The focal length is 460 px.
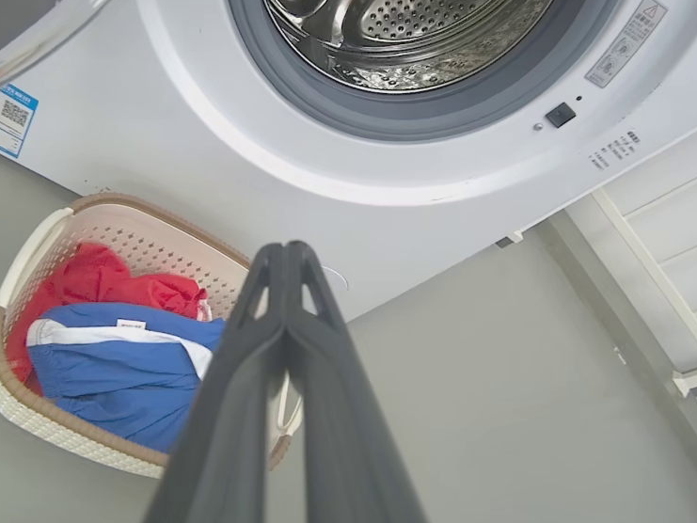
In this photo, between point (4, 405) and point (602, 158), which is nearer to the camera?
point (4, 405)

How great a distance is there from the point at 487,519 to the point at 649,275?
1.325 metres

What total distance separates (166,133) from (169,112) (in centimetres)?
2.8

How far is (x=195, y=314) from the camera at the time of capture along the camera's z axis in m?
0.497

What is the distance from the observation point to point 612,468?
48.81 inches

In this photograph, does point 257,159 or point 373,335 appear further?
point 373,335

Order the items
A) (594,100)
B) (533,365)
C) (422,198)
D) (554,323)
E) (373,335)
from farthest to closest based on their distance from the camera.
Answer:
(554,323) → (533,365) → (373,335) → (422,198) → (594,100)

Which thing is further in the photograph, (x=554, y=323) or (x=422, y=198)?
(x=554, y=323)

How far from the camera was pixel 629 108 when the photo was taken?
1.475ft

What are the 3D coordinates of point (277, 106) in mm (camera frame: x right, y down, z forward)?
(-76, -163, 471)

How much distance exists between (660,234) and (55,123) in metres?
1.927

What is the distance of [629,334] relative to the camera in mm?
1733

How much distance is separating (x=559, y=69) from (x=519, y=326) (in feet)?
3.166

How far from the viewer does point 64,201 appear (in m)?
0.563

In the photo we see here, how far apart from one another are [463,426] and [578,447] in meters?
0.433

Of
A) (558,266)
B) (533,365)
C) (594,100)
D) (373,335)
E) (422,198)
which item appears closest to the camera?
(594,100)

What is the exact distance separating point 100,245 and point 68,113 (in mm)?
149

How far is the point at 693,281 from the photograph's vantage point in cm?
168.2

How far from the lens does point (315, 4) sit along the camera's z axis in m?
0.740

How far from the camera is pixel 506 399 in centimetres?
108.1

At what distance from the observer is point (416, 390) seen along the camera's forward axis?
0.888 m

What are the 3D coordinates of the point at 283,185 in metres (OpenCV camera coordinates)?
(-0.077, -0.089, 0.532)

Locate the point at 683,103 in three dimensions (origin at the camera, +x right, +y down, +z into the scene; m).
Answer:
(0.312, -0.148, 0.440)
